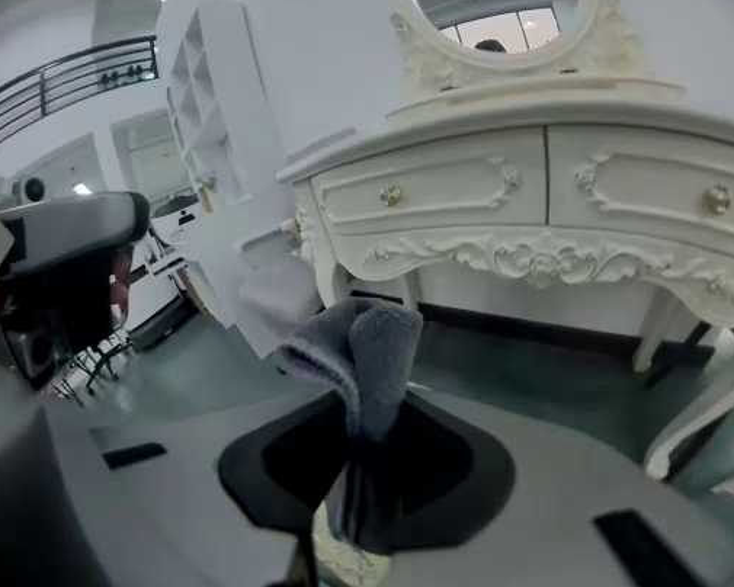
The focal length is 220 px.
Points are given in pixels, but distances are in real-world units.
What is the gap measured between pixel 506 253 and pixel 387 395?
27.0cm

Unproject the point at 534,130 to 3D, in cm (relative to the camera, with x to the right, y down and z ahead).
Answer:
(18.5, -17.8, 16.8)

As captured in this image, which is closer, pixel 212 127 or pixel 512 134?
pixel 512 134

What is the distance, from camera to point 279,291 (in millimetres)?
710

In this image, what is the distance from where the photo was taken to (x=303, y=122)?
79.5 cm

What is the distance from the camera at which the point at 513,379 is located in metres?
0.662

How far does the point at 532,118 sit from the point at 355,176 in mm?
250

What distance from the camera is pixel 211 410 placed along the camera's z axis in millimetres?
893

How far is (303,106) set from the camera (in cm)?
74.7

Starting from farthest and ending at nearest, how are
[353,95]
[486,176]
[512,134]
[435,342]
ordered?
[435,342], [353,95], [486,176], [512,134]

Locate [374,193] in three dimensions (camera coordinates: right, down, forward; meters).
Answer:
(0.011, -0.153, 0.316)

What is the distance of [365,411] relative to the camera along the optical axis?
91mm

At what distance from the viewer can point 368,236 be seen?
0.374 metres

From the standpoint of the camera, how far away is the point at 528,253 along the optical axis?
0.806ft

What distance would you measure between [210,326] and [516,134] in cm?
209.5

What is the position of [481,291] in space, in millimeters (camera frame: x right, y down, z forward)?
(438, -5, 779)

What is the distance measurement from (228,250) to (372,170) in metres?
0.855

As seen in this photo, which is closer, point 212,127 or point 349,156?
point 349,156

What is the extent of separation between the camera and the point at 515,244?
0.827ft

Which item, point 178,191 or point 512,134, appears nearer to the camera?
point 512,134

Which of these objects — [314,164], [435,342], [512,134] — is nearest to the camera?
[512,134]

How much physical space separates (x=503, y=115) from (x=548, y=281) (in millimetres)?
215

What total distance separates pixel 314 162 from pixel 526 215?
0.333 m
